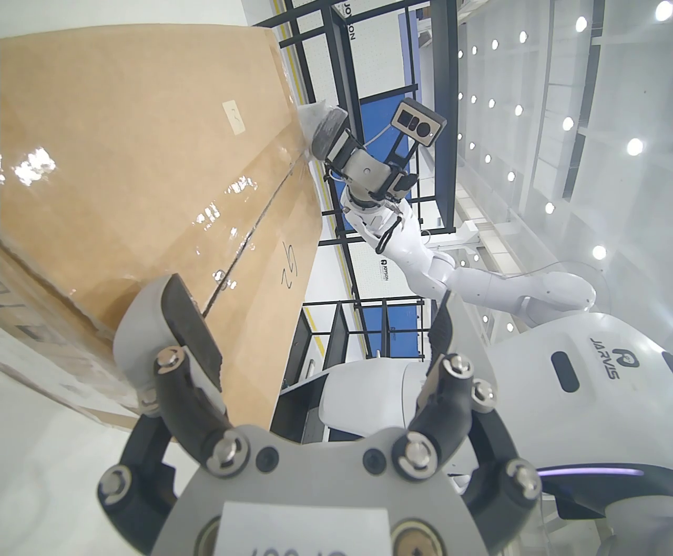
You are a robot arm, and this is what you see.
**Question:** Given 1900 millimeters, is the surface at (575, 202) nearer the camera than that? Write 1 for yes and 0 for no.
**Answer:** 0

**Question:** How long would a straight line from the surface at (198, 37) to the surface at (518, 219) be?
**Answer:** Roughly 5852 millimeters

**Question:** Report the depth value at the surface at (120, 512).
**Answer:** Roughly 55 millimeters

**Question:** The surface at (198, 37): less than 80 millimeters from camera? Write 1 for yes and 0 for no.
**Answer:** 0

